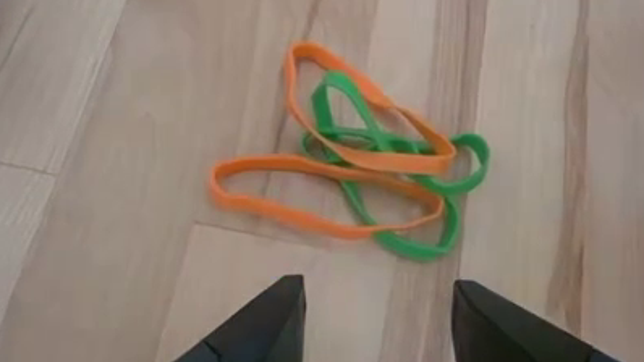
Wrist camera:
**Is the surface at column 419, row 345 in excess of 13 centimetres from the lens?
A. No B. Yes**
B

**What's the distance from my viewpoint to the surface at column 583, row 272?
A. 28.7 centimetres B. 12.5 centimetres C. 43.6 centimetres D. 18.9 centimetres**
D

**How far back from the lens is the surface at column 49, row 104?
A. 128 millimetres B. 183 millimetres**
B

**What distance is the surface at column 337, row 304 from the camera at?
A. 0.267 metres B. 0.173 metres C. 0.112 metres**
B

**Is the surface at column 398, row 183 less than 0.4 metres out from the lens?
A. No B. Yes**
B

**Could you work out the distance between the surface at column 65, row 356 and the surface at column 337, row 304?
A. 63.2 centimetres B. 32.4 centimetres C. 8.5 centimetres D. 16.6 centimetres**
C

